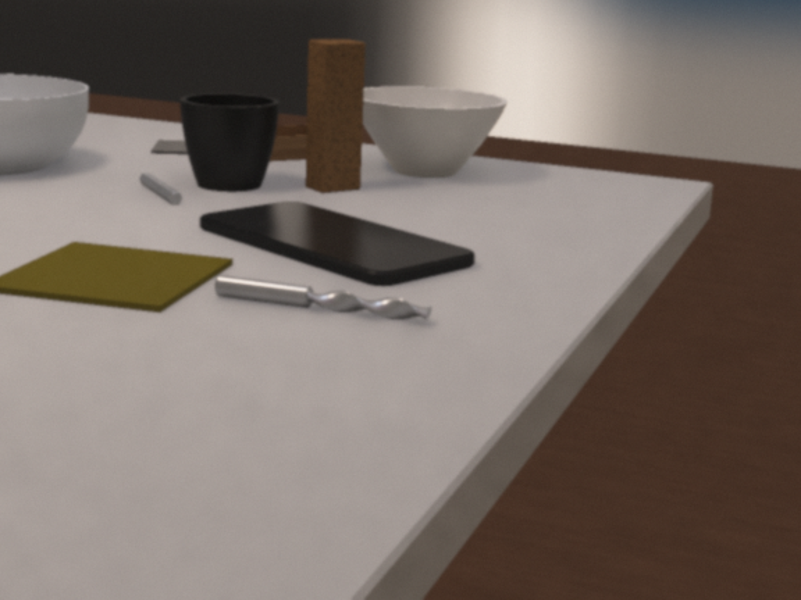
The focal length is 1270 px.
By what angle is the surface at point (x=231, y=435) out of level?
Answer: 0°
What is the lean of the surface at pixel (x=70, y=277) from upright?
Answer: 90°
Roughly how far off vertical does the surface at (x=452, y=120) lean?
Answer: 25°
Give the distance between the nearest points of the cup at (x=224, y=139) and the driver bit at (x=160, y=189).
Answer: 1 inch
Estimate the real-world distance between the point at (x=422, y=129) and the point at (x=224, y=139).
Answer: 6 inches
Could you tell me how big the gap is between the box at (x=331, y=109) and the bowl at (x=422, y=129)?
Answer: 1 inch
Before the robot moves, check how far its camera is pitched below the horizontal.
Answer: 17°
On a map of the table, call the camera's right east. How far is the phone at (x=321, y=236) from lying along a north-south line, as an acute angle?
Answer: 45°
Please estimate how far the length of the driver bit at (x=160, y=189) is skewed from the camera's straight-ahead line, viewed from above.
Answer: 28°
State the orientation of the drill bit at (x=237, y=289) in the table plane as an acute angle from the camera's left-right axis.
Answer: 17°
